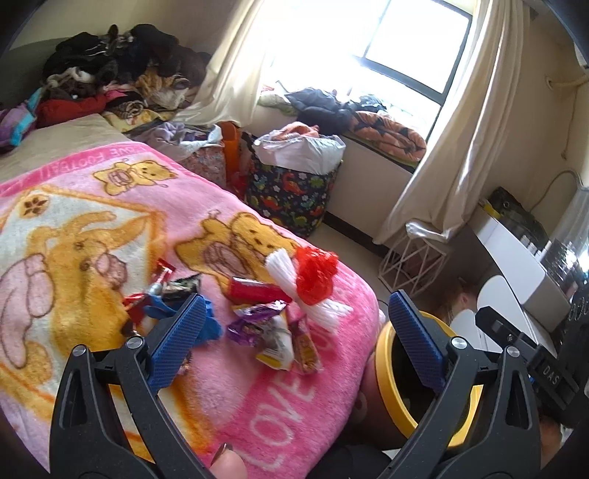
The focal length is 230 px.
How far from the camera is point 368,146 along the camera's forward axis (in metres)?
1.37

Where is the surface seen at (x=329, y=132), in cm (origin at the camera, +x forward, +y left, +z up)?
(135.5, -22.9, 66.1)

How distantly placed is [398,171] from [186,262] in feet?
4.60

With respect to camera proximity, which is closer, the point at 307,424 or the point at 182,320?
the point at 182,320

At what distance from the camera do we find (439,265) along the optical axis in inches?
45.39

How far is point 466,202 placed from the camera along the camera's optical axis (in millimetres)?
1027

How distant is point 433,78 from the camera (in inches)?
57.52

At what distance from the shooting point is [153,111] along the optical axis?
1.20 m

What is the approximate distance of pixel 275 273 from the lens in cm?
30.0

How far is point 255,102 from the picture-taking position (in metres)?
1.49

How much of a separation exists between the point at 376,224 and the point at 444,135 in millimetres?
783

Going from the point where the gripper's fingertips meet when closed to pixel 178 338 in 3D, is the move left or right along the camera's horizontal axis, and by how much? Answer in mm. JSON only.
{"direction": "left", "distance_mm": 47}

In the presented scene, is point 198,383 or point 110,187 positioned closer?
point 198,383

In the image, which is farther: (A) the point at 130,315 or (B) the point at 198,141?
(B) the point at 198,141

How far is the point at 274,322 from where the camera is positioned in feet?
0.83

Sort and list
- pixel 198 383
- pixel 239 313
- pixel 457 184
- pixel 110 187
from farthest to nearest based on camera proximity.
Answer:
pixel 457 184, pixel 110 187, pixel 239 313, pixel 198 383

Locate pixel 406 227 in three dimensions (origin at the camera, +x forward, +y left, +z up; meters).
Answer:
(1.204, -0.654, 0.039)

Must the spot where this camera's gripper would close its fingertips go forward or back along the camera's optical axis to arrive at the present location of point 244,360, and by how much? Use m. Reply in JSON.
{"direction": "forward", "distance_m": 0.097}

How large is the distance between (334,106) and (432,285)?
1418 millimetres

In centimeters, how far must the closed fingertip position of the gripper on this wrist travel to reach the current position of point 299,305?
18.0

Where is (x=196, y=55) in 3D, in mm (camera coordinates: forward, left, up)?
(1322, 824, 1500)

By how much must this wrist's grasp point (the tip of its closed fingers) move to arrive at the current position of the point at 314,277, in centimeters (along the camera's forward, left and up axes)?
(12.9, -2.4, -1.5)

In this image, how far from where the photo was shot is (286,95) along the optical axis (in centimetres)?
157.5

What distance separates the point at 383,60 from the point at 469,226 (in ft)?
5.71

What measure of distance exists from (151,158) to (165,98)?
1073 mm

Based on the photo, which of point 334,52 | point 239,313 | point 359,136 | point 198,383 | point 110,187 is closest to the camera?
point 198,383

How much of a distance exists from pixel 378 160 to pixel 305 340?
137.7 centimetres
